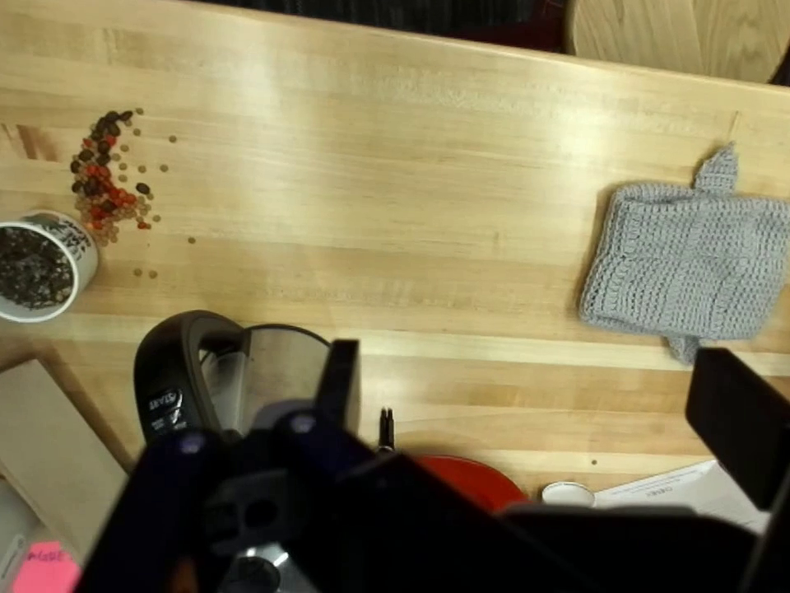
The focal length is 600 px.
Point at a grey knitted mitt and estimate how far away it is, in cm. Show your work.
Pixel: (699, 259)
Opposite edges: (659, 334), (734, 149)
Apparent size = √((734 - 659)² + (334 - 149)²) = 200 px
Actual size ≈ 18.6 cm
Distance from the camera = focal length × actual size / apparent size = 600 × 18.6 / 200 = 55.8 cm
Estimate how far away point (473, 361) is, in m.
0.61
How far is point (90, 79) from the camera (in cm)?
46.5
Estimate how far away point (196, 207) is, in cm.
51.4
